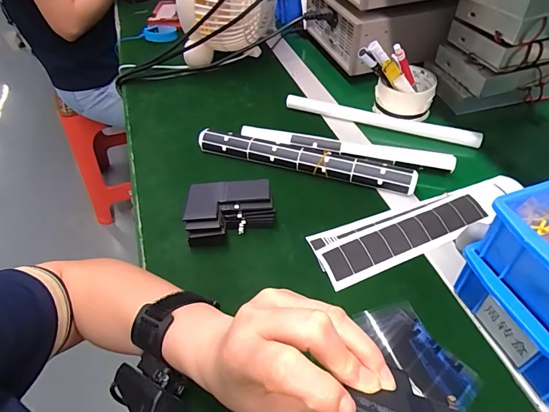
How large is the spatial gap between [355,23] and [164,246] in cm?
45.7

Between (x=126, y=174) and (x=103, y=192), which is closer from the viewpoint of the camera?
(x=103, y=192)

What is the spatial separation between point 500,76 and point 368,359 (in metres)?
0.527

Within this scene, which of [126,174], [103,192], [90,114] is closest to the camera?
[90,114]

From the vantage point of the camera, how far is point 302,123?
614mm

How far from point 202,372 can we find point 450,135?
1.563ft

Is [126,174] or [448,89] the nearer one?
[448,89]

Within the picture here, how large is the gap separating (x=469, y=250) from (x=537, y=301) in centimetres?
6.5

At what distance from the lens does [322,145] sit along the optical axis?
0.519 metres

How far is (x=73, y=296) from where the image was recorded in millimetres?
332

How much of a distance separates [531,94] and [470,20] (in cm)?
15.4

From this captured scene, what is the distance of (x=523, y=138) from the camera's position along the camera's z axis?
2.019ft

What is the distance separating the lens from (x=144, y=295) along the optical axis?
0.321 metres

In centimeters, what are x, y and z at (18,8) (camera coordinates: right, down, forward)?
(-62.8, -48.3, 91.3)

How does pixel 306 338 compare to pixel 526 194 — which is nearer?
pixel 306 338

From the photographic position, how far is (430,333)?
14.04 inches

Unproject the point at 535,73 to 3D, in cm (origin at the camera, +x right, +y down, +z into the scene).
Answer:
(39.1, -19.9, 55.8)

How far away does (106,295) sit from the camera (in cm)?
32.5

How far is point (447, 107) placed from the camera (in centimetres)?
59.8

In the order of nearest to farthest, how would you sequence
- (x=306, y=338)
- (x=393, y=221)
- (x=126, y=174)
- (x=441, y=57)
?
(x=306, y=338) < (x=393, y=221) < (x=441, y=57) < (x=126, y=174)

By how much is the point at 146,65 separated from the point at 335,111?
14.03 inches

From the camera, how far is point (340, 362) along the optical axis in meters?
0.182

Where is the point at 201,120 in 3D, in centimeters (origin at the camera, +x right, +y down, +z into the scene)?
(-11.9, -13.9, 60.5)
